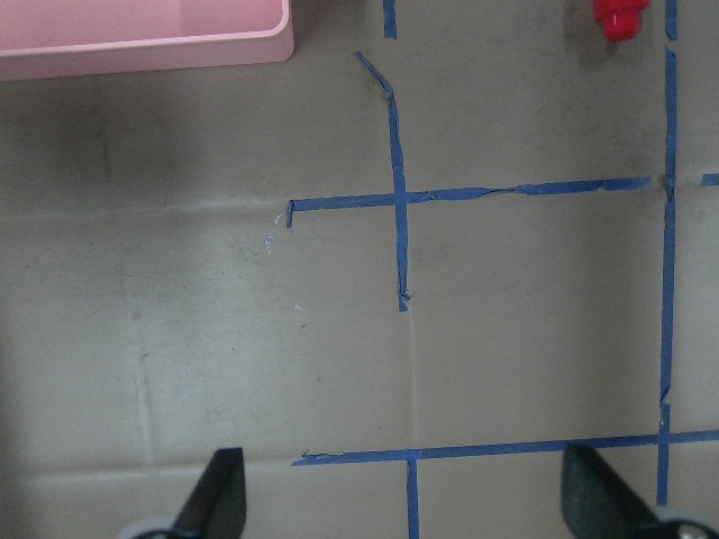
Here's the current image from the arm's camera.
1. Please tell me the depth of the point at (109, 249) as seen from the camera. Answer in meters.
Approximately 0.467 m
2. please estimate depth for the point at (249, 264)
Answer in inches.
Approximately 18.5 in
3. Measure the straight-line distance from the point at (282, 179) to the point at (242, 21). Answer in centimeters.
Approximately 13.4 cm
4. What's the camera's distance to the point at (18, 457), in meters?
Approximately 0.495 m
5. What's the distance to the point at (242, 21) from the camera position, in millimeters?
Approximately 438 mm
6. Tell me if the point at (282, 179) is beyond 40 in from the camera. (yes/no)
No
